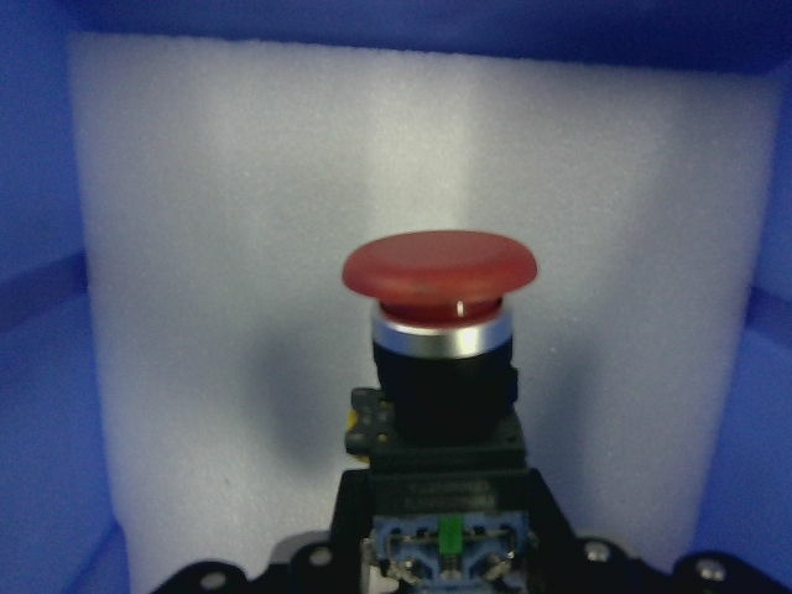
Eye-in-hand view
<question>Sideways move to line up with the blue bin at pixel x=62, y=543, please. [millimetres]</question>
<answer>left 97 millimetres</answer>
